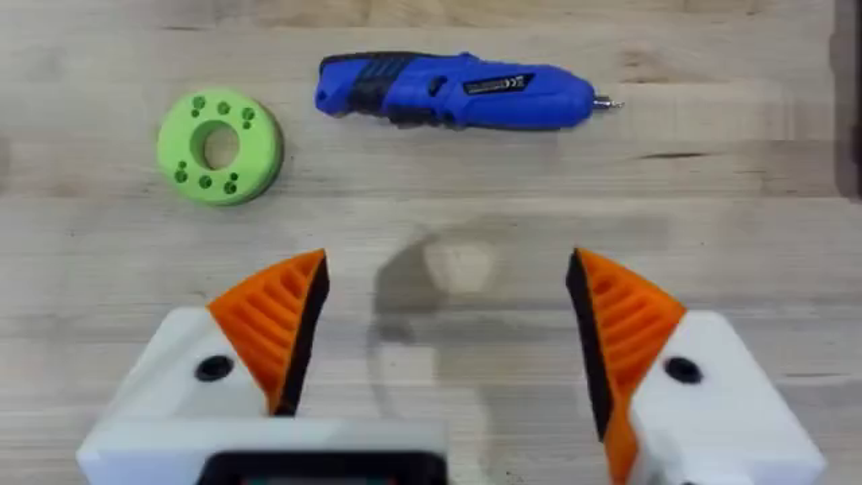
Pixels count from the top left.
The green disc is roughly 9.2 cm across.
A ruler laid along the blue electric screwdriver would read about 20.1 cm.
The distance between the camera and the blue electric screwdriver comes out to 35.4 cm.
The blue electric screwdriver is approximately 5.1 cm in width.
Looking through the camera, the green disc is about 37.3 cm away.
